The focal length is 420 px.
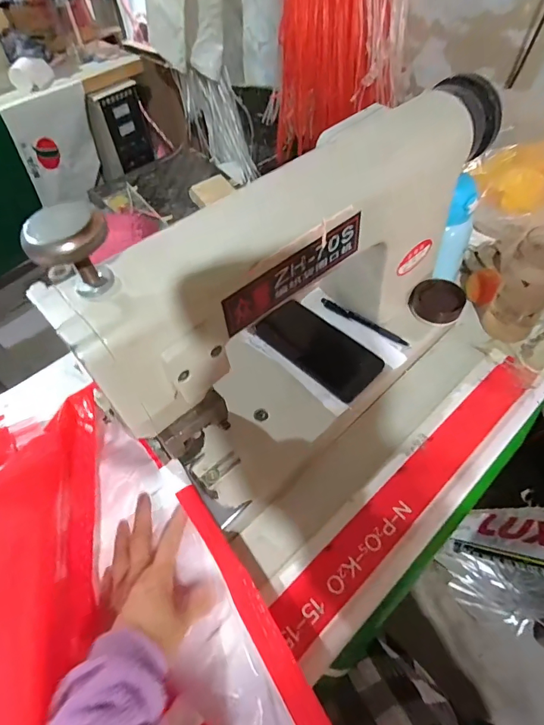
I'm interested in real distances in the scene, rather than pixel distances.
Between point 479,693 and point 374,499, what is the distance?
74.4 centimetres

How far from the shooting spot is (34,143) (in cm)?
128.4

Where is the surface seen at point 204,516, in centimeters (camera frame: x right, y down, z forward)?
(-6.8, 15.5, 42.7)

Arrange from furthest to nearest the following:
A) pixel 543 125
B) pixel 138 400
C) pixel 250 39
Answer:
pixel 250 39 → pixel 543 125 → pixel 138 400

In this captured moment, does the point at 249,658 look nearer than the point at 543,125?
Yes

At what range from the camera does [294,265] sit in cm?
37.2

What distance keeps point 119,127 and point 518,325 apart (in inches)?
53.69

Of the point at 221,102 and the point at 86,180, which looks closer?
the point at 221,102

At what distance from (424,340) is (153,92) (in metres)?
1.61

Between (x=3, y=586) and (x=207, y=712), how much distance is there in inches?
7.38

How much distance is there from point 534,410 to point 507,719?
2.507 feet

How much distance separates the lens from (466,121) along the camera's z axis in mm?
454

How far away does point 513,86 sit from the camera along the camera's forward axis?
0.77 metres

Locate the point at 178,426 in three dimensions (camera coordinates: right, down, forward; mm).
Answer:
(-94, 64, 424)

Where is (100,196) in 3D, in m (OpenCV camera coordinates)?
(-0.576, -0.558, 1.419)

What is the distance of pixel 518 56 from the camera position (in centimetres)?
74.3

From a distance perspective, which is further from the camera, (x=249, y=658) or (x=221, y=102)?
(x=221, y=102)

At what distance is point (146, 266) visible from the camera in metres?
0.31

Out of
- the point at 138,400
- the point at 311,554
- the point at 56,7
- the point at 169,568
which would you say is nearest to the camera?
the point at 138,400

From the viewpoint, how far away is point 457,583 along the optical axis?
99.0cm

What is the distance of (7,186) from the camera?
1302 millimetres

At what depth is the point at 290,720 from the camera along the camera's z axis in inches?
12.53

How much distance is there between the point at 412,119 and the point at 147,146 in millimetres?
1250
